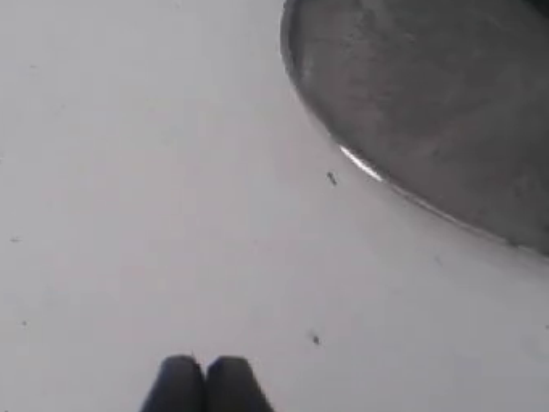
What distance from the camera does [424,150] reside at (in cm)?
32.8

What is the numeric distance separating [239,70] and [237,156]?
61 millimetres

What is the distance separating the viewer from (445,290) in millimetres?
278

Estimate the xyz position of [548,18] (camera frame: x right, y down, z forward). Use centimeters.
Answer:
(13.1, -9.1, 40.2)

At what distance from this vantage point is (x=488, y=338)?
0.265m

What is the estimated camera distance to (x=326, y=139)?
0.332 m

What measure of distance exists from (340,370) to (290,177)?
0.293ft

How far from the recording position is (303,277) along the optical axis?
0.276 m

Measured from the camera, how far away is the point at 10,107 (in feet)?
1.080

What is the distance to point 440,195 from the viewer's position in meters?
0.310

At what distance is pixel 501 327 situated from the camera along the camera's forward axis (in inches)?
10.59

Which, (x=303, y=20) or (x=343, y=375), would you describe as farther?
(x=303, y=20)

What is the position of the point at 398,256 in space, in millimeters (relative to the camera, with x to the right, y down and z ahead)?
(44, 18, 287)

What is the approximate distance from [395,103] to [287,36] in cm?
6.0

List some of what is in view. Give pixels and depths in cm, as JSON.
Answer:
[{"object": "plate", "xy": [438, 65], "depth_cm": 37.0}]

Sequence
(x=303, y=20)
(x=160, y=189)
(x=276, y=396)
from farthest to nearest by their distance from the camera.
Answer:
(x=303, y=20), (x=160, y=189), (x=276, y=396)

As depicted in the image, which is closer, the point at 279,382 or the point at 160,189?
the point at 279,382

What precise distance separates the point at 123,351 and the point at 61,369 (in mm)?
20
